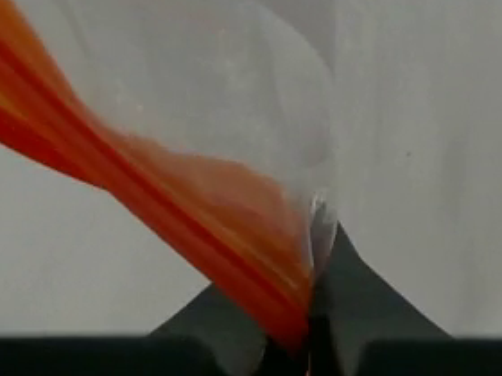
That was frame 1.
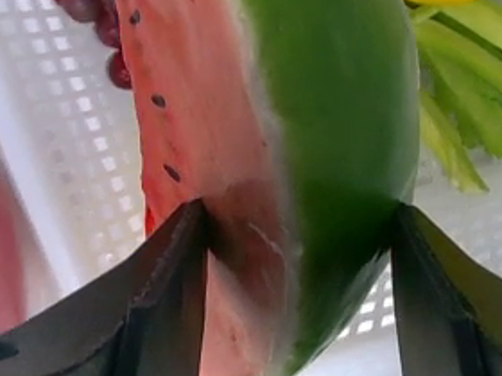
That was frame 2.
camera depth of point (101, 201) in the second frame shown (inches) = 13.2
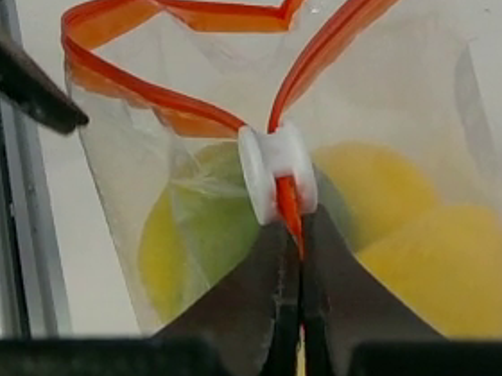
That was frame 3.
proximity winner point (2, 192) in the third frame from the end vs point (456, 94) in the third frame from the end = point (456, 94) in the third frame from the end
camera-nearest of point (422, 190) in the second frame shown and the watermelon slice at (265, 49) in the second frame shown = watermelon slice at (265, 49) in the second frame shown
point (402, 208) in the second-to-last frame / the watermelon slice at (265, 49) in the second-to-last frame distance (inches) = 1.9
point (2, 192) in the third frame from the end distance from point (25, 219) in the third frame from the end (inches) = 0.9
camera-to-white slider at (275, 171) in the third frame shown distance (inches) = 3.7
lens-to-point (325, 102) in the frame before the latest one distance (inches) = 4.4
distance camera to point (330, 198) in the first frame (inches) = 13.4
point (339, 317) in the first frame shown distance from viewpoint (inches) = 3.4
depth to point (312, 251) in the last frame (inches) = 4.4
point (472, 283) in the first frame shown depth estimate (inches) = 12.3
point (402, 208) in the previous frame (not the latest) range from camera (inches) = 5.3
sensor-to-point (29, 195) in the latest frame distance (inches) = 20.4
